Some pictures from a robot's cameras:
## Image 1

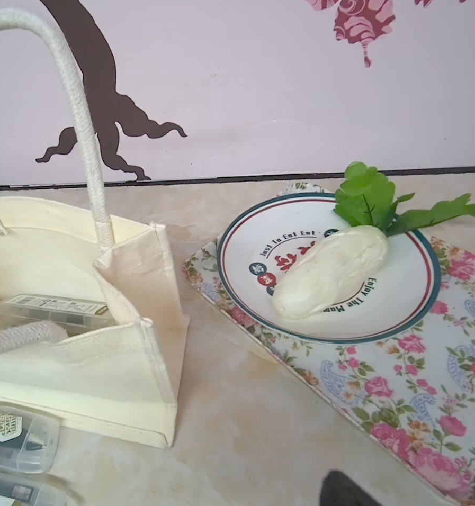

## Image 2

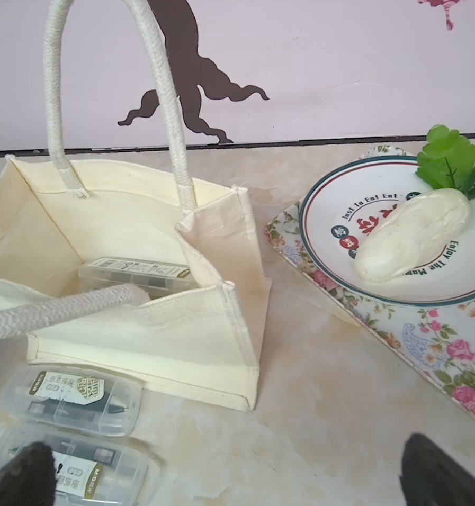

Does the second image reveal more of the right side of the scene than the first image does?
no
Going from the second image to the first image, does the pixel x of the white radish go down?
yes
